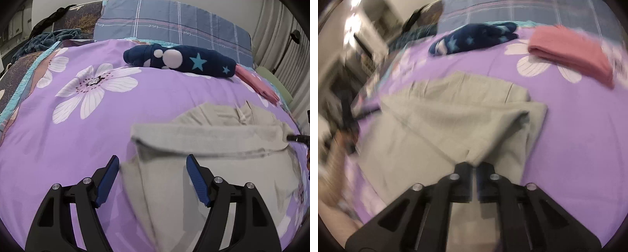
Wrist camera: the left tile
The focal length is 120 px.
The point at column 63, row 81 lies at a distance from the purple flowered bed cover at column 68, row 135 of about 0.209 meters.
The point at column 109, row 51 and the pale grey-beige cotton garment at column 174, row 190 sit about 0.482 meters from each other.
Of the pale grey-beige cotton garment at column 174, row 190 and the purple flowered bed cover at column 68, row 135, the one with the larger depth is the purple flowered bed cover.
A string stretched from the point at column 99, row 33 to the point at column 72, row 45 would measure 0.297 meters.
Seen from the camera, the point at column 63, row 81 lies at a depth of 0.254 meters.
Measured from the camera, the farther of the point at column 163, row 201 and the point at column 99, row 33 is the point at column 99, row 33.
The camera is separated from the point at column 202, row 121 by 0.179 meters.
